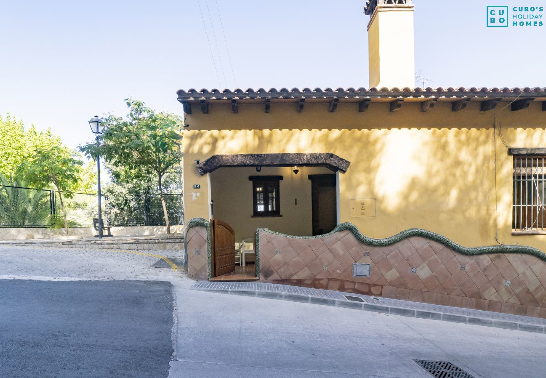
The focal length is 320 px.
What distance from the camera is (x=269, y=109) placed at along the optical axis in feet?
23.5

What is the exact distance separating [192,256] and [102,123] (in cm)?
799

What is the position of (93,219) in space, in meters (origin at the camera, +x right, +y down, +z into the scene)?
(-7.56, 1.29, 13.66)

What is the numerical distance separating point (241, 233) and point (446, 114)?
21.6 feet

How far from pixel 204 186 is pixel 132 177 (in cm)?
756

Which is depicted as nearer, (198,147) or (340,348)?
(340,348)

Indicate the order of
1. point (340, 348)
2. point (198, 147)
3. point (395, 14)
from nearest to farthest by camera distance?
point (340, 348) → point (198, 147) → point (395, 14)

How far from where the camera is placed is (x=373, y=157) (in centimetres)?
733

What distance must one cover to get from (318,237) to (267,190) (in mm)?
3834

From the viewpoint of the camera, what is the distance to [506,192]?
23.9 feet

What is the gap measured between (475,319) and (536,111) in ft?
16.1

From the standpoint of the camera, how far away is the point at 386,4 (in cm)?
889

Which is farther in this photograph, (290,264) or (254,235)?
(254,235)

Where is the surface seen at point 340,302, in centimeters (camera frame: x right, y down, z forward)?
(129, 216, 617)

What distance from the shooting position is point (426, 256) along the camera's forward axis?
7131mm

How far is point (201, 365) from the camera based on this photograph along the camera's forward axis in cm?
348

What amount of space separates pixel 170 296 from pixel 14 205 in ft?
38.5

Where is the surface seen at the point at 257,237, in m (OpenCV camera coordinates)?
(-0.35, 1.08, 7.23)

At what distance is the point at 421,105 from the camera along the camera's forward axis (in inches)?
285

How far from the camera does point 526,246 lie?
7160 millimetres

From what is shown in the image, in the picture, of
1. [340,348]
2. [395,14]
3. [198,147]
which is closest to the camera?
[340,348]

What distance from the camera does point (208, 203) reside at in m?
7.30
